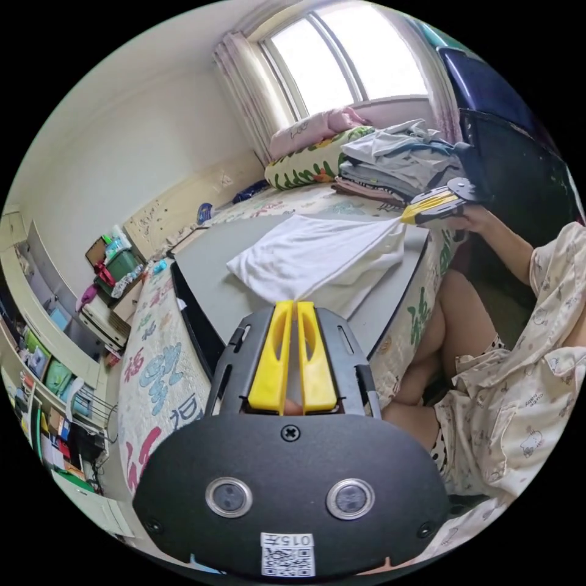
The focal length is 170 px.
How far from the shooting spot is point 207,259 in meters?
1.02

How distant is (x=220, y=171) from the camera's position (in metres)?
2.81

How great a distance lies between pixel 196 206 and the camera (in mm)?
2755

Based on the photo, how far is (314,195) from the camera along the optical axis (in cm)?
124.7

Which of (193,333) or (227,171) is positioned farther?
(227,171)

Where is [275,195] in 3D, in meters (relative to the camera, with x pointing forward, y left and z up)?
(1.951, 0.247, 1.326)

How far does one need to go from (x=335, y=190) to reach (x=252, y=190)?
7.821ft

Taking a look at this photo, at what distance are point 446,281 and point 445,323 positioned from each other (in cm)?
19.7

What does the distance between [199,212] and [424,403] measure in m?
4.00

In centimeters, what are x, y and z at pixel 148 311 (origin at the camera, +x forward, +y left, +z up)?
(96.4, 106.0, -8.7)

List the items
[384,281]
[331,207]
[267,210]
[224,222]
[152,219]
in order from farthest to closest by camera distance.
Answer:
[152,219], [224,222], [267,210], [331,207], [384,281]

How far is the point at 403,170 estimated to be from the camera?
1.930ft

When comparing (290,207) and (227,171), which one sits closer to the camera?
(290,207)

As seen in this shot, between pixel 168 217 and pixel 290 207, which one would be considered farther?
pixel 168 217

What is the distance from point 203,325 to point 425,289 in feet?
2.49

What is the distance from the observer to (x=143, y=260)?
7.839 feet

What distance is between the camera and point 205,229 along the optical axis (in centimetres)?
215.3

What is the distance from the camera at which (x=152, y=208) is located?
7.407 feet

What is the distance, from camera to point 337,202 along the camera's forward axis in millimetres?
962

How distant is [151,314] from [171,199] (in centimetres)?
288.0

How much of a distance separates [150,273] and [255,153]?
3400 mm

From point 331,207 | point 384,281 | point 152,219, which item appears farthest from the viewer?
point 152,219

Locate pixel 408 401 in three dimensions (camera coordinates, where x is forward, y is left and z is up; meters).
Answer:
(0.543, -0.474, -0.426)
